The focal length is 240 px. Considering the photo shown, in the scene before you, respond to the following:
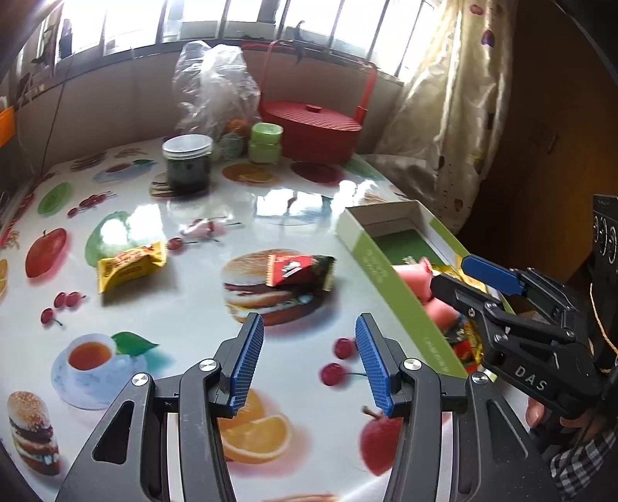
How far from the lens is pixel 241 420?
0.435 feet

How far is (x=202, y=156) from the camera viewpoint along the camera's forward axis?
268 millimetres

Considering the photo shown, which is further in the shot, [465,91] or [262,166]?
[465,91]

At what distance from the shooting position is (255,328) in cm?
10.4

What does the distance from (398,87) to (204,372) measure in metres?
0.873

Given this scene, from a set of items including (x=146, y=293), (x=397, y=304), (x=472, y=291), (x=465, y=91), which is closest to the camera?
(x=472, y=291)

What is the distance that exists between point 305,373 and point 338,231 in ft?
0.553

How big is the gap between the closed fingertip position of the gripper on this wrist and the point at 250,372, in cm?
5.1

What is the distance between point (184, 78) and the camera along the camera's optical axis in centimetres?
27.5

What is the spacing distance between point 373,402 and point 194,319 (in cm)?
16.1

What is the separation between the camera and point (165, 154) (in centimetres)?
24.5

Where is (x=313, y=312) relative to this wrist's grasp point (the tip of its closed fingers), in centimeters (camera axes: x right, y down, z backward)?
(0.6, 1.2, -7.6)

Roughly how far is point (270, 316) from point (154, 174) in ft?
0.964

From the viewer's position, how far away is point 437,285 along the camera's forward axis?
0.144 metres

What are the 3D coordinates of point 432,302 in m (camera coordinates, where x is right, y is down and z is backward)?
(0.122, 0.042, -0.205)

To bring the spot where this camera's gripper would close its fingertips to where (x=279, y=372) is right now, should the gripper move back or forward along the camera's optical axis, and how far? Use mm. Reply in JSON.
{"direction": "forward", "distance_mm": 33}

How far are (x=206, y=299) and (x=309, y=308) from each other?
0.092 meters

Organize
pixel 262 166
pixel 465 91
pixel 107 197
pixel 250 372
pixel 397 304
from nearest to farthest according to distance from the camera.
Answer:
1. pixel 250 372
2. pixel 397 304
3. pixel 107 197
4. pixel 262 166
5. pixel 465 91

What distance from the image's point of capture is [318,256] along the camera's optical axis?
0.228 metres

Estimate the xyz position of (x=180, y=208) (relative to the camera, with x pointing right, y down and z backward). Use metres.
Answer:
(-0.156, -0.062, -0.258)

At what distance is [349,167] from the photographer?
1.430ft

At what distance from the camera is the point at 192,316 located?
176 mm

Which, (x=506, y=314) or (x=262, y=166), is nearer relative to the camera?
(x=506, y=314)

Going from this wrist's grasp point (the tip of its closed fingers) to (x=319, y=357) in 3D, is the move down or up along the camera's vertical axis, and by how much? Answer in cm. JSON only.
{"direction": "down", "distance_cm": 4.4}

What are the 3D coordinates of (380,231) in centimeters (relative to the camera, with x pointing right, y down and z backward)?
(9.7, -3.6, -30.2)

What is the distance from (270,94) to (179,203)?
0.382 meters

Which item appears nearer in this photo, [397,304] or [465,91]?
[397,304]
